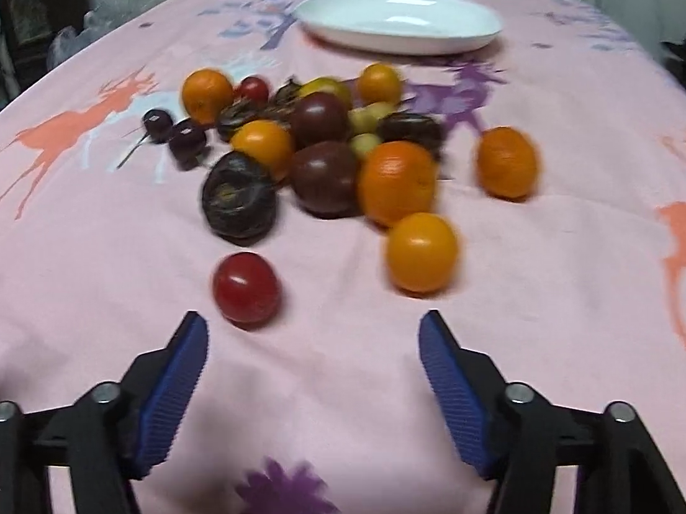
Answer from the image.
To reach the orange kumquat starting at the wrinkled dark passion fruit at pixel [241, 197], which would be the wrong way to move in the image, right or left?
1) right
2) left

2

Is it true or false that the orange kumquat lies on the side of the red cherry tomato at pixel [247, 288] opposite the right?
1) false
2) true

1

